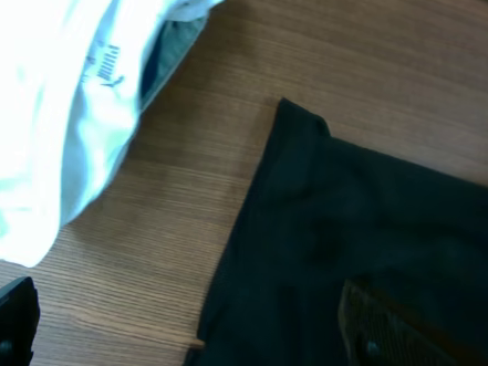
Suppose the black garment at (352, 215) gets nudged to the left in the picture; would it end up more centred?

yes

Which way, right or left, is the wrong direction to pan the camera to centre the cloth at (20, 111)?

right

